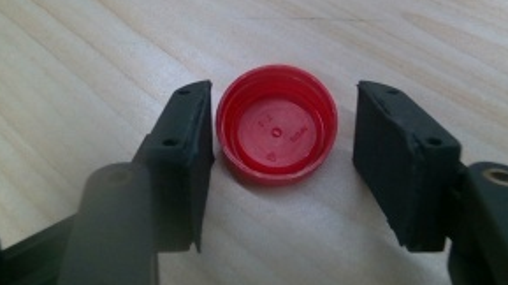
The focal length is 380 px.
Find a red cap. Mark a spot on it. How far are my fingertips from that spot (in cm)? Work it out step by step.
Where the fingertips would meet: at (280, 109), depth ≈ 11.2 cm
Red cap: at (275, 122), depth ≈ 9.7 cm
Ahead = object depth - fingertip depth = 9.7 - 11.2 = -1.5 cm
Right of the fingertips ≈ -0.3 cm
Down from the fingertips ≈ 0.2 cm
Total distance = sqrt(ahead^2 + right^2 + down^2) = sqrt((-1.5)^2 + (-0.3)^2 + 0.2^2) = 1.5 cm
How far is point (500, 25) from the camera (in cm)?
12.6
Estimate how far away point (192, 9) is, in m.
0.137
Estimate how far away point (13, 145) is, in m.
0.119
